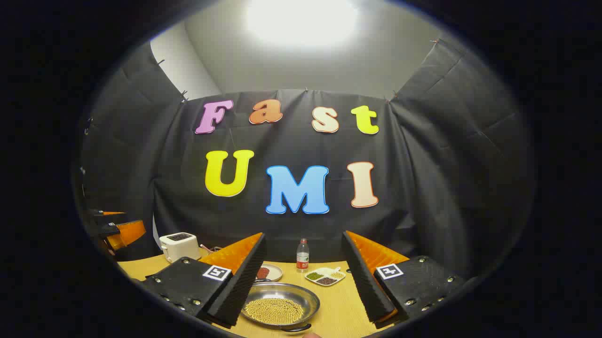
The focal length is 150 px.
Question: Hey, which is nearer the camera, point x=338, y=82 or point x=342, y=193?
Answer: point x=342, y=193

Question: Checking: how far is point x=349, y=130 from my camera right now? Answer in cm. Roughly is fine.
Answer: 95 cm

Question: Depth check: which is nearer the camera, point x=352, y=70 or point x=343, y=84?
Answer: point x=352, y=70

Question: Measure the straight-line distance from point x=343, y=84 to point x=352, y=70. Answer in cm. Roughly is fine.
Answer: 35 cm

